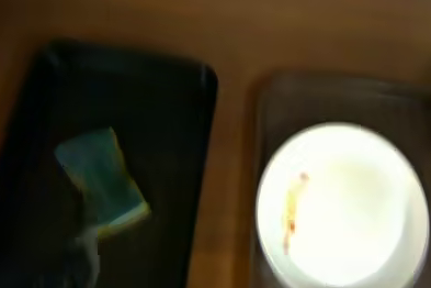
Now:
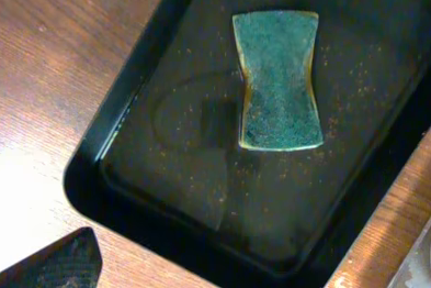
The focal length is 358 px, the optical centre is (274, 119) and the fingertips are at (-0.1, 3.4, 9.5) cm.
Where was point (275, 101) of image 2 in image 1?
[99, 191]
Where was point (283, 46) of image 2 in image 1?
[93, 155]
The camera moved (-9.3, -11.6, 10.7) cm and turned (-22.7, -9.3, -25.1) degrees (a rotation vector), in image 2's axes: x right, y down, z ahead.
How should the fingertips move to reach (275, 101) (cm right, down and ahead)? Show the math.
In image 1: (99, 191)
Lens distortion: small
Corrected for the turn = (99, 191) rotated by (22.7, 9.3, 25.1) degrees = (177, -16)
Disparity in y = -16 - 101 = -117 px
Pixels from centre = -16 - 119 = -135 px
Depth = (focal length · move down - pixels from centre · move ahead) / disparity = (358 · (-11.6) - (-135) · 10.7) / (-117) = (-4152.8 - (-1444.5)) / (-117) = -2708.3 / (-117) = 23.1 cm
Right of the camera = (x - centre x) · depth / focal length = (275 - 274) · 23.1 / 358 = 0.1 cm
Down from the camera = (y - centre y) · depth / focal length = (101 - 119) · 23.1 / 358 = -1.2 cm
From the fingertips = (right, down, depth) - fingertips = (0.1, -1.2, 23.1) - (-0.1, 3.4, 9.5) = (0.2, -4.6, 13.6) cm
Between the fingers? no
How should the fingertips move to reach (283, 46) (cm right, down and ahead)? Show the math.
In image 1: (93, 155)
Lens distortion: small
Corrected for the turn = (93, 155) rotated by (22.7, 9.3, 25.1) degrees = (182, -54)
Disparity in x = 182 - 283 = -101 px
Pixels from centre = 182 - 274 = -92 px
Depth = (focal length · move right - pixels from centre · move ahead) / disparity = (358 · (-9.3) - (-92) · 10.7) / (-101) = (-3329.4 - (-984.4)) / (-101) = -2345 / (-101) = 23.2 cm
Right of the camera = (x - centre x) · depth / focal length = (283 - 274) · 23.2 / 358 = 0.6 cm
Down from the camera = (y - centre y) · depth / focal length = (46 - 119) · 23.2 / 358 = -4.7 cm
From the fingertips = (right, down, depth) - fingertips = (0.6, -4.7, 23.2) - (-0.1, 3.4, 9.5) = (0.7, -8.1, 13.7) cm
Between the fingers? no
